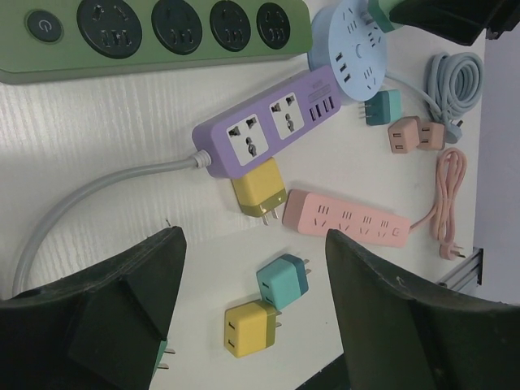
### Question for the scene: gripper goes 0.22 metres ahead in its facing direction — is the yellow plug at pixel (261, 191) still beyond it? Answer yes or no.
no

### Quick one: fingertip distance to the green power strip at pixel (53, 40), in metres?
0.156 metres

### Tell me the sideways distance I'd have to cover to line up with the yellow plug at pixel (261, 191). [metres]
0.001 metres to the right

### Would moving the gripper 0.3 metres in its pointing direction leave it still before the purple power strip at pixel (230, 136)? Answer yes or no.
no

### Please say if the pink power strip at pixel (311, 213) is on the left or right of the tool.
right

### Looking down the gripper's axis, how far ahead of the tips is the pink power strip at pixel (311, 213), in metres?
0.112 metres

